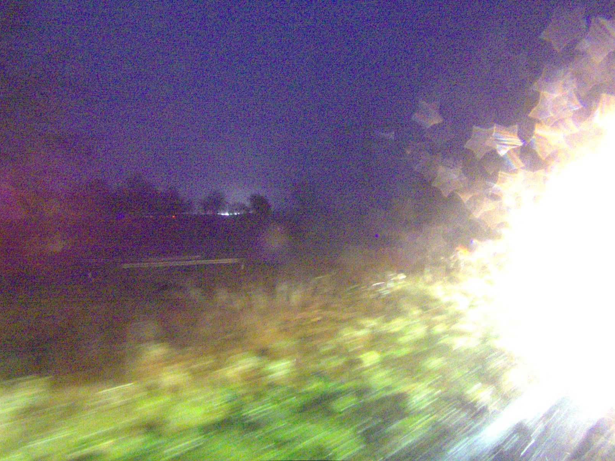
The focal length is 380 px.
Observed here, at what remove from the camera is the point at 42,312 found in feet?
60.7

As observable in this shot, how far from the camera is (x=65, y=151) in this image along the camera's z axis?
63.9 feet

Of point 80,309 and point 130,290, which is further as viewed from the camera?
point 130,290

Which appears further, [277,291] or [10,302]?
[10,302]

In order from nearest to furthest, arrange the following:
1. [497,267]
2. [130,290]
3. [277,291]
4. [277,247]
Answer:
[497,267] → [277,291] → [130,290] → [277,247]

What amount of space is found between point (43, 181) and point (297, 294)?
26237 mm

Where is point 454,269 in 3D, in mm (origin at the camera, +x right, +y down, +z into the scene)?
(4061, 1050, 10539)

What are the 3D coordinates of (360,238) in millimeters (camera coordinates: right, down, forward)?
(10324, 1480, 73765)

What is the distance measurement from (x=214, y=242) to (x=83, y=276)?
124 feet

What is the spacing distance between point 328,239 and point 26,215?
57358 millimetres

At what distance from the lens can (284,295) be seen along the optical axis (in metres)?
15.4

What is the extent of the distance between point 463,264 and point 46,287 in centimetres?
2445

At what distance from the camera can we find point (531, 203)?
103 ft

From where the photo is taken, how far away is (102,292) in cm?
2347

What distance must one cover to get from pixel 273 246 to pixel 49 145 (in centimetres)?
4073

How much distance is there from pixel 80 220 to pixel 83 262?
156 feet

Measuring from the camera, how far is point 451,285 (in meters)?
8.37

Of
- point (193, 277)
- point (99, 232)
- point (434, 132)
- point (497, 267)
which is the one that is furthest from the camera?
point (99, 232)

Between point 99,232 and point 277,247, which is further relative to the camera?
point 99,232

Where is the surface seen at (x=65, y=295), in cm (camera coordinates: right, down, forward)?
(-1350, 348, 2138)

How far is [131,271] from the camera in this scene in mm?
29596

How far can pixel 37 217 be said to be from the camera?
19914 mm

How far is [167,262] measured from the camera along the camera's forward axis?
101ft
